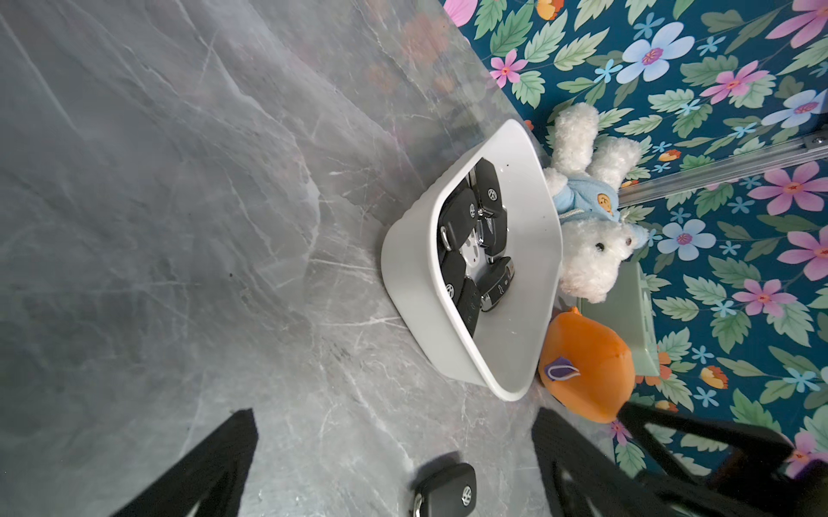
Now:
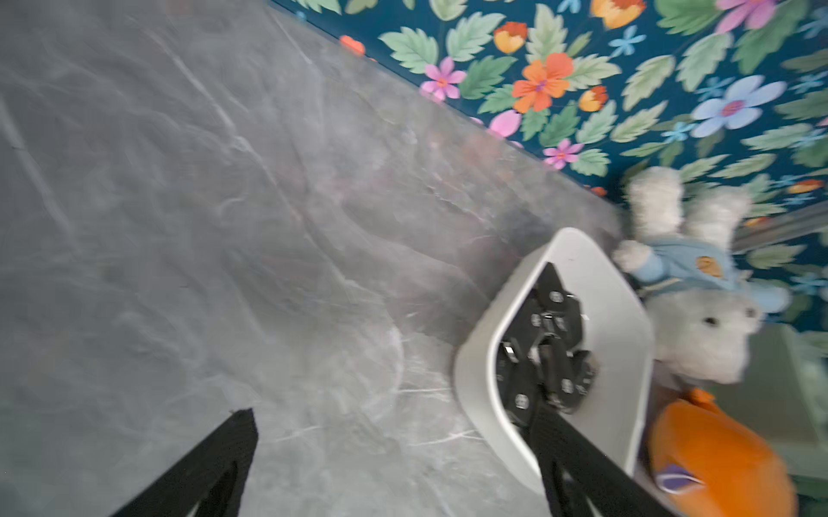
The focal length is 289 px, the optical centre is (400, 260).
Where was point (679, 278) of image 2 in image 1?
[582, 210]
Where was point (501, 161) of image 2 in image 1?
[452, 45]
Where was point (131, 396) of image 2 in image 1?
out of view
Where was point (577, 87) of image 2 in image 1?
out of view
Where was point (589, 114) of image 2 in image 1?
[542, 22]
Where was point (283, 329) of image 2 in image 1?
[117, 126]
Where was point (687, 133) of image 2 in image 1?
[613, 75]
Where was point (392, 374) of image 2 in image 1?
[304, 237]
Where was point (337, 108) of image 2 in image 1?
out of view
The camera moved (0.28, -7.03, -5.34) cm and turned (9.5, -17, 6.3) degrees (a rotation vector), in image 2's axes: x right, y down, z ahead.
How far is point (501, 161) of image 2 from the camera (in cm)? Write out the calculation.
In image 1: (452, 45)
Lens distortion: small, but non-square pixels can throw off triangulation
Depth by eye ≈ 43.1 cm
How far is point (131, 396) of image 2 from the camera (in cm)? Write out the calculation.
In image 1: out of view, so can't triangulate
Depth by eye ≈ 17.4 cm
